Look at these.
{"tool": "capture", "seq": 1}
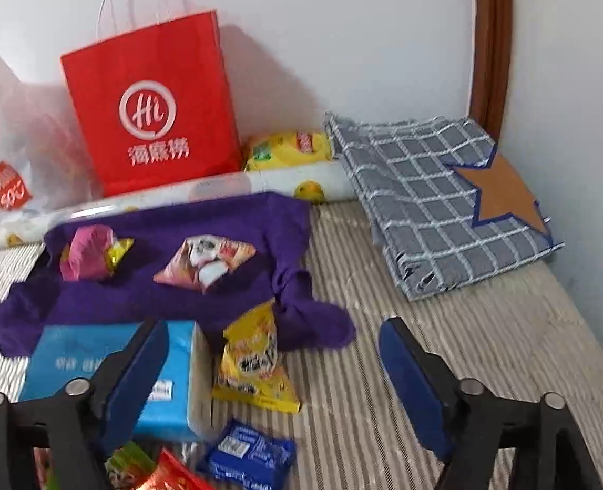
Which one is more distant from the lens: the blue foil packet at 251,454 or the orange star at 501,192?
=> The orange star
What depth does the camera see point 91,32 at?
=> 35.7 cm
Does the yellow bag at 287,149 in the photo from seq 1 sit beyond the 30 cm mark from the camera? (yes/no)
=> Yes
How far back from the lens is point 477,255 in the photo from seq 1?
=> 31.8 cm
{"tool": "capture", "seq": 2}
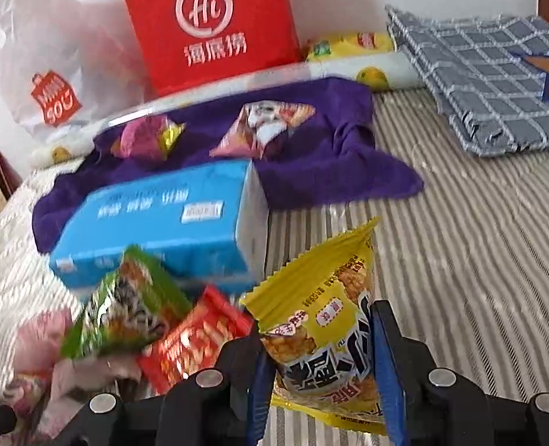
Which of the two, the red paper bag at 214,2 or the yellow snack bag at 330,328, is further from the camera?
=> The red paper bag
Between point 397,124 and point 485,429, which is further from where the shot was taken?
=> Point 397,124
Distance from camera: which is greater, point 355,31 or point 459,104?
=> Point 355,31
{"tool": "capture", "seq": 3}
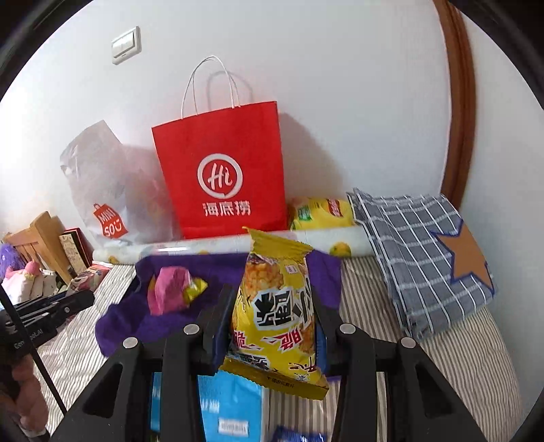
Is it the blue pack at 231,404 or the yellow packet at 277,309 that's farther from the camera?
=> The blue pack
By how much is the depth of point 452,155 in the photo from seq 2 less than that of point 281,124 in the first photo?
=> 23.4 cm
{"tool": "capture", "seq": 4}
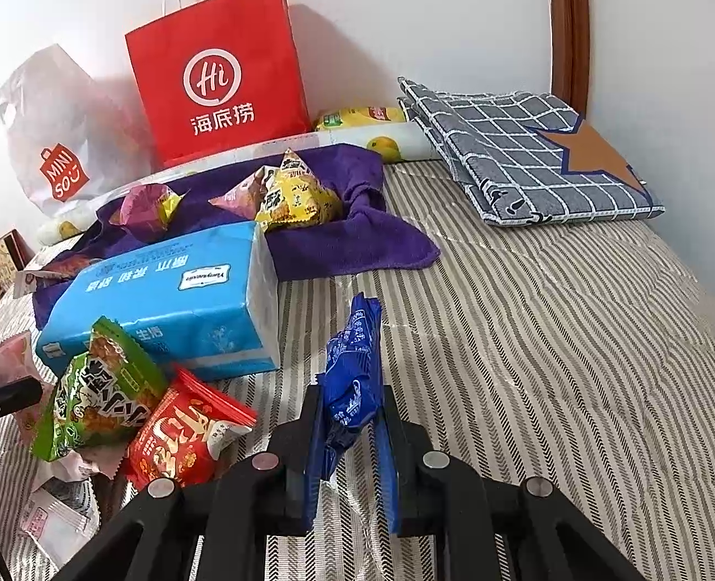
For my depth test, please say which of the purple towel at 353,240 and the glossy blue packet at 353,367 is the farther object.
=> The purple towel
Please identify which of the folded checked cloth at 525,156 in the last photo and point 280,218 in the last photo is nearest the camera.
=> Point 280,218 in the last photo
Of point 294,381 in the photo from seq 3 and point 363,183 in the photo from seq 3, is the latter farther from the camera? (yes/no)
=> Yes
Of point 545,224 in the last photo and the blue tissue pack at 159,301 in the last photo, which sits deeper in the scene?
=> Point 545,224 in the last photo
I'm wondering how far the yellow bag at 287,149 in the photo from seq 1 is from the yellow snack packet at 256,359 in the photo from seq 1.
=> 36.3 cm
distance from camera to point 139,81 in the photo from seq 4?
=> 34.1 cm
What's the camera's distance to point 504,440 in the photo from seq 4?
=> 13.9 cm
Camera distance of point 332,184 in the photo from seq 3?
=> 46.7 cm
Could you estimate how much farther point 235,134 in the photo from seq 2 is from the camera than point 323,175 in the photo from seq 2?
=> 7.4 cm
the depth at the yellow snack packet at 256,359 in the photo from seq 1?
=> 20.3 cm
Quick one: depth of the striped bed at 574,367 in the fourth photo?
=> 16.4 cm
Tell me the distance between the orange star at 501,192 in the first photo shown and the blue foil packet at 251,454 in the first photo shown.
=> 42.8 cm
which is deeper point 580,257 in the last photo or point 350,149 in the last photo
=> Point 350,149 in the last photo
